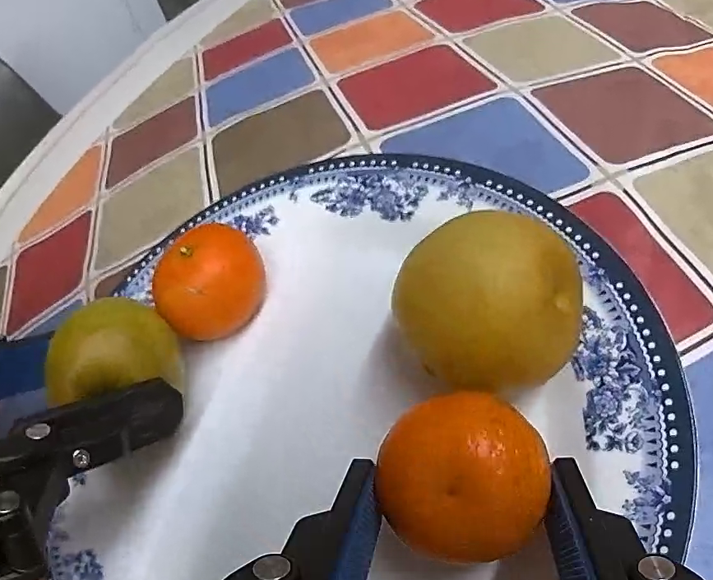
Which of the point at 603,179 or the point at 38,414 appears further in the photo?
the point at 603,179

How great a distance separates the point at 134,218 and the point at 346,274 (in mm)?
141

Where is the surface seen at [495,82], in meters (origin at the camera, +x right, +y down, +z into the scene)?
(0.064, -0.104, 0.230)

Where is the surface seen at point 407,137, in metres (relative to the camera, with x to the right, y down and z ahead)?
(0.021, -0.068, 0.219)

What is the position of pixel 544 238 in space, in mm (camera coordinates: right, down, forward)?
(45, -13, 116)

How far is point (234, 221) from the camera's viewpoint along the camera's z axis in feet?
0.657

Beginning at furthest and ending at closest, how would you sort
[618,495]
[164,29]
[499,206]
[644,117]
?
1. [164,29]
2. [644,117]
3. [499,206]
4. [618,495]

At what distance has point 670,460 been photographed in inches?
3.92

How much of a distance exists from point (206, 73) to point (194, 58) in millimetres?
47

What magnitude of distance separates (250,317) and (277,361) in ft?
0.065

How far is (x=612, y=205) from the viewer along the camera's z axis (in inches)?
6.55

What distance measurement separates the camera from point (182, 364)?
0.159 metres

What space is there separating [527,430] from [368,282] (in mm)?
85

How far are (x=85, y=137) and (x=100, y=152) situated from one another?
49 millimetres

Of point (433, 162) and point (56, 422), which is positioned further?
point (433, 162)

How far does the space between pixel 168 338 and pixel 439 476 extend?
100 mm

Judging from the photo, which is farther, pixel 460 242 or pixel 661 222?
pixel 661 222

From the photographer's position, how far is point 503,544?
3.57 inches

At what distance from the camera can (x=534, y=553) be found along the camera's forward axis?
0.105 meters

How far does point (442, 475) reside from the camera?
94 millimetres

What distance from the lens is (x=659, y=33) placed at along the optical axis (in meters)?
0.232

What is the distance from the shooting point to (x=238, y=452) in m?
0.150

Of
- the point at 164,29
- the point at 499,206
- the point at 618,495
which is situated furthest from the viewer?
the point at 164,29
